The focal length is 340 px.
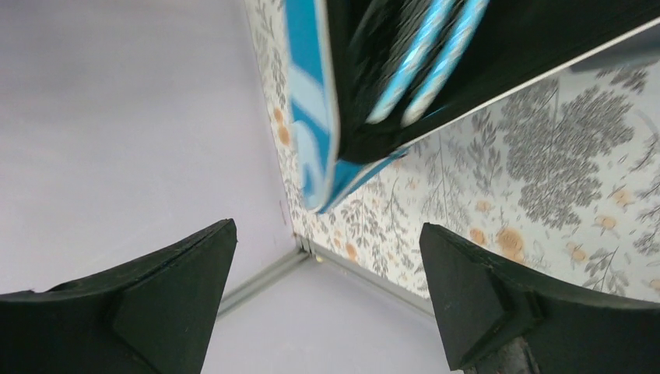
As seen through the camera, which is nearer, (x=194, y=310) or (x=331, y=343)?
(x=194, y=310)

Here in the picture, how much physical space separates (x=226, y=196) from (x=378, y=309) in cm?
37.8

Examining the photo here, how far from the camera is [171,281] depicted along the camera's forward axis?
0.310 ft

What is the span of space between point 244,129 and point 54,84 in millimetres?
295

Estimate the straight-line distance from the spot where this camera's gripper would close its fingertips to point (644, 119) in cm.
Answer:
28.4

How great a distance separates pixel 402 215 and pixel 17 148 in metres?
0.537

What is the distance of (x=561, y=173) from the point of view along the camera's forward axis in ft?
1.051

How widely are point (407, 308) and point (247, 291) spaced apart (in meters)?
0.356

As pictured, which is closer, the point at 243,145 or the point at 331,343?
the point at 331,343

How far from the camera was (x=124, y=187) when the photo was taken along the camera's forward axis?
540 millimetres

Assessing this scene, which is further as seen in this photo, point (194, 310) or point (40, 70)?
point (40, 70)

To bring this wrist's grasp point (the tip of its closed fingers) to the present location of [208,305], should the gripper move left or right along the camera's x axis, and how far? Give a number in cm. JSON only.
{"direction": "left", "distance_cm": 4.3}

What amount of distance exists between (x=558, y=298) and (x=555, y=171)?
31.1 centimetres

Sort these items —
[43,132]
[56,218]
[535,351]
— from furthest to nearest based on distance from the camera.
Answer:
1. [56,218]
2. [43,132]
3. [535,351]

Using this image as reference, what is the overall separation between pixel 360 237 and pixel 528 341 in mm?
531

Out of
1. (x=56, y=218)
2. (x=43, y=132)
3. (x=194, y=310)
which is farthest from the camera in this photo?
(x=56, y=218)

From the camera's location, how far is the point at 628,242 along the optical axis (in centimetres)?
30.2

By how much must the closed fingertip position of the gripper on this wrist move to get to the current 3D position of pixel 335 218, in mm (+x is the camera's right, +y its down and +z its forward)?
(10, 34, 487)

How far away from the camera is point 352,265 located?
665 mm

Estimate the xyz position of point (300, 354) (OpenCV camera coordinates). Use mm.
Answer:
(-55, 292, 592)

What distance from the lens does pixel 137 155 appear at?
0.542 meters

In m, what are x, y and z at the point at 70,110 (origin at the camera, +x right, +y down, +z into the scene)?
(-0.371, -0.114, 0.469)

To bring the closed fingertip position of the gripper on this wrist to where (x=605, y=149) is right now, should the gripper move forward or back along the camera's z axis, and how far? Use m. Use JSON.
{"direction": "forward", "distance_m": 0.139}

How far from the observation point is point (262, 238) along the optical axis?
2.491 ft

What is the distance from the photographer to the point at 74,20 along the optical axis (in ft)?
1.484

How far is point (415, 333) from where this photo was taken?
0.602 metres

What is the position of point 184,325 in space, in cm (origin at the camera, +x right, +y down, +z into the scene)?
(-4.6, 4.2, 10.2)
